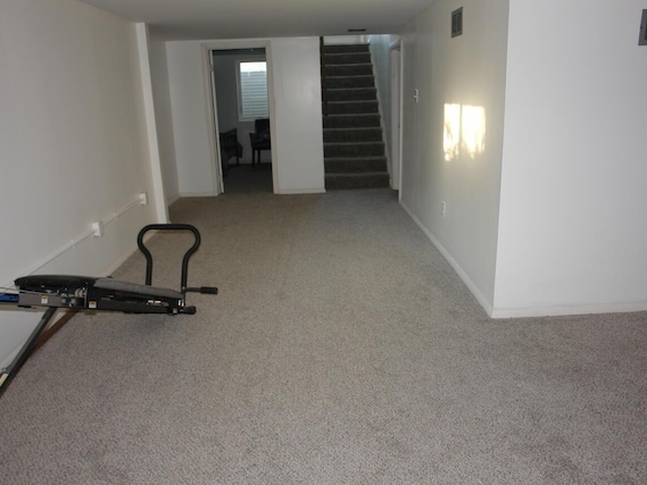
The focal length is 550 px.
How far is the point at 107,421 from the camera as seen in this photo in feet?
8.00

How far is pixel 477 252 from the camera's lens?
3758 millimetres

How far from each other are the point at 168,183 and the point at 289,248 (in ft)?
9.54

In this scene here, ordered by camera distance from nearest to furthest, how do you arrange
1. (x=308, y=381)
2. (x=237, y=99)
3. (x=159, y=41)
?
(x=308, y=381)
(x=159, y=41)
(x=237, y=99)

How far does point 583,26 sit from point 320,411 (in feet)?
8.05

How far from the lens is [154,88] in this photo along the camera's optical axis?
598cm

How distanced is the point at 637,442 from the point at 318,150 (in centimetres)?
602

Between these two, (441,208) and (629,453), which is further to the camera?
(441,208)

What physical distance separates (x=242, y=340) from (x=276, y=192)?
15.7 feet

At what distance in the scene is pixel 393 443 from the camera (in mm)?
2237

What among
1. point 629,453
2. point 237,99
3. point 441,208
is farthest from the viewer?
point 237,99

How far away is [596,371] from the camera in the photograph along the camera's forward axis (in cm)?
273

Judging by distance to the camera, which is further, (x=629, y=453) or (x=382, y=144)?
(x=382, y=144)

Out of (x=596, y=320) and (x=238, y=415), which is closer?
(x=238, y=415)

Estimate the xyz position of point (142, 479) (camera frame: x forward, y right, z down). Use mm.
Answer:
(2067, -683, 898)

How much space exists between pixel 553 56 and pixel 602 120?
1.57 feet

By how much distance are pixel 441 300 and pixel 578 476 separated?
179 centimetres

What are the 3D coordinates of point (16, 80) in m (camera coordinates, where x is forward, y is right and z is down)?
(3.11, -1.74, -0.92)

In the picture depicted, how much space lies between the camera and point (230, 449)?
7.33 feet

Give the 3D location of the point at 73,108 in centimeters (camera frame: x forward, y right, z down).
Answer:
(388, -177, -95)

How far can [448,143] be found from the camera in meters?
4.37

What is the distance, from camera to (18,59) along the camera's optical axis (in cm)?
315

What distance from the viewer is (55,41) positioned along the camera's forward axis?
365cm
